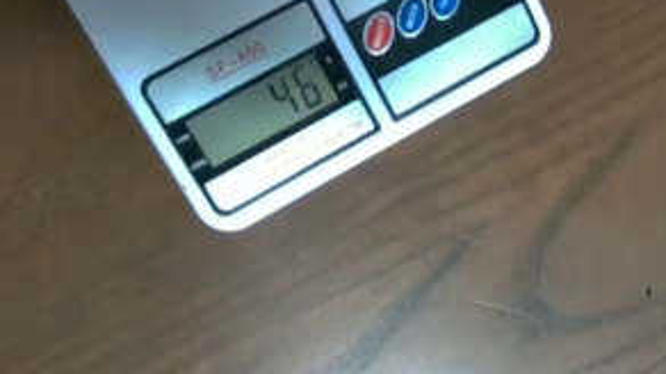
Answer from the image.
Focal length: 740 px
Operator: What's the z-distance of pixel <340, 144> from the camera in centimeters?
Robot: 28.0 centimetres from the camera.
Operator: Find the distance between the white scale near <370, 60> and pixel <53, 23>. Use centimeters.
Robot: Approximately 11.7 centimetres.
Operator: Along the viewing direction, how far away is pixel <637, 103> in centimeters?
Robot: Roughly 30.1 centimetres.
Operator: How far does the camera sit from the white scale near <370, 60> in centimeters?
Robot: Looks like 27.9 centimetres.
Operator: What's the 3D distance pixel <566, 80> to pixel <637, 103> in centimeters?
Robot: Looks like 3.3 centimetres.
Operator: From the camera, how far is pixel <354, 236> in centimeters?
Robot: Depth: 29.5 centimetres.
